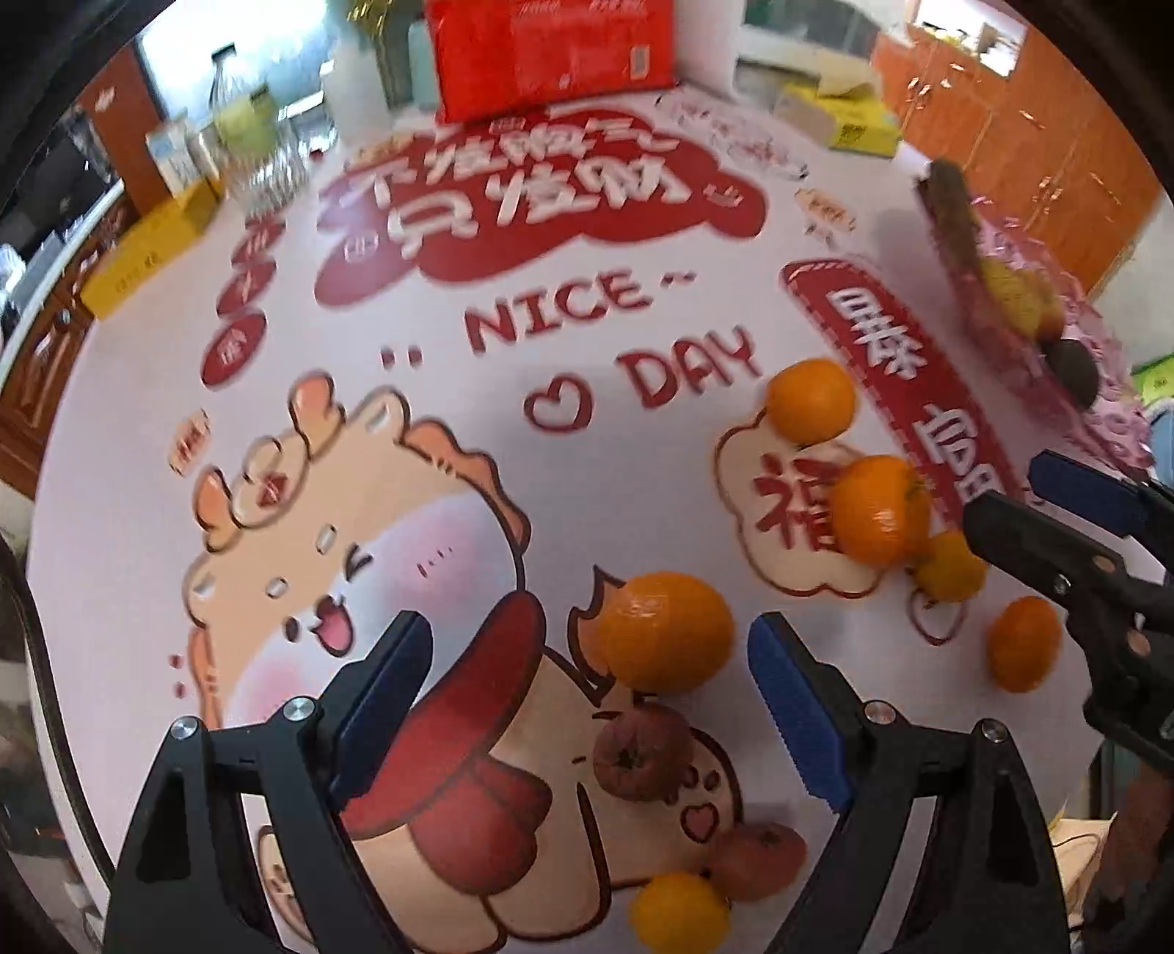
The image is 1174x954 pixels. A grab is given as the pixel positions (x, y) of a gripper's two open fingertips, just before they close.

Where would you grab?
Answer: [[569, 688], [742, 685]]

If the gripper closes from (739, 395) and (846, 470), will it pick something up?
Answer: No

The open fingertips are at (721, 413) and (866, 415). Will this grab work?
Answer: Yes

